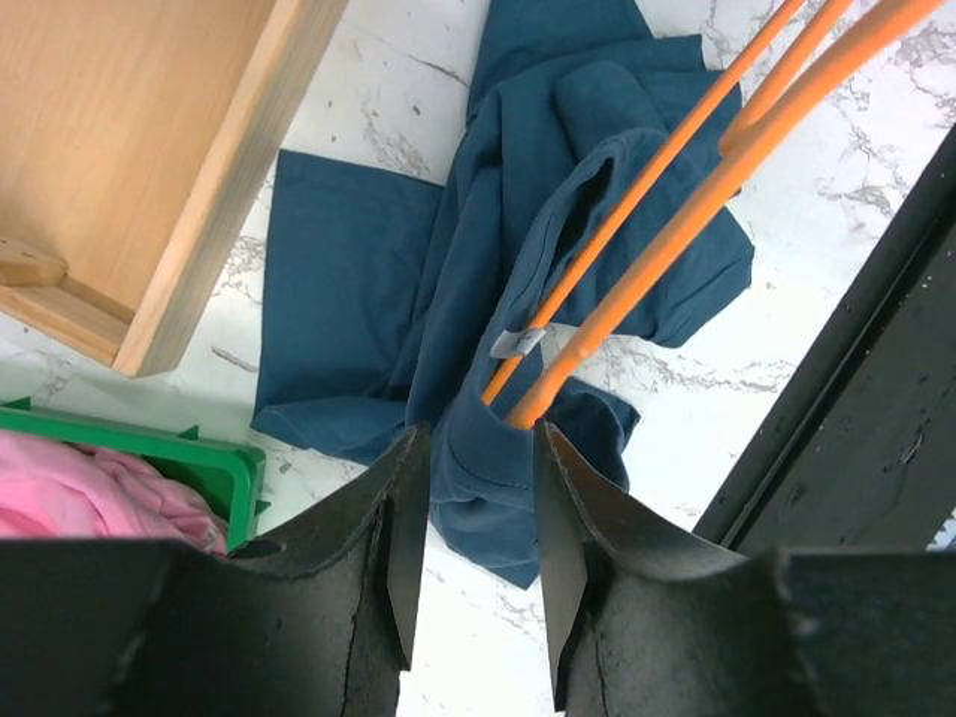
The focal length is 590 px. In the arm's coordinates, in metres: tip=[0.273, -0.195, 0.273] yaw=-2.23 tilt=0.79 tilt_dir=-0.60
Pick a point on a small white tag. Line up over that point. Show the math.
Small white tag: at (513, 344)
Going straight down, the gripper lands at: (485, 417)
Offset right in the picture ≈ 0.008 m
Offset up in the picture ≈ 0.019 m
Picture right, in the arm's axes = (cos(yaw), sin(yaw)) = (cos(-2.23), sin(-2.23)) = (-0.612, -0.790)
Picture up, in the arm's axes = (-sin(yaw), cos(yaw)) = (0.790, -0.612)
Move = offset right · picture right + offset up · picture up = 0.008 · (-0.612, -0.790) + 0.019 · (0.790, -0.612) = (0.010, -0.018) m
Target = tip + move = (0.273, -0.195) + (0.010, -0.018) = (0.283, -0.213) m
Length of the move = √(0.010² + (-0.018)²) = 0.021 m
Lined up before the move (within 0.02 m)? 0.021 ≥ 0.02, so no
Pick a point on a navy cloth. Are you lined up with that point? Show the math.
Navy cloth: at (399, 275)
Going straight down, the gripper lands at: (485, 417)
Offset right in the picture ≈ -0.073 m
Offset up in the picture ≈ 0.053 m
Picture right, in the arm's axes = (cos(yaw), sin(yaw)) = (cos(-2.23), sin(-2.23)) = (-0.612, -0.790)
Picture up, in the arm's axes = (-sin(yaw), cos(yaw)) = (0.790, -0.612)
Move = offset right · picture right + offset up · picture up = -0.073 · (-0.612, -0.790) + 0.053 · (0.790, -0.612) = (0.087, 0.025) m
Target = tip + move = (0.273, -0.195) + (0.087, 0.025) = (0.360, -0.170) m
Length of the move = √(0.087² + 0.025²) = 0.091 m
Lined up (within 0.02 m)? 0.091 ≥ 0.02, so no
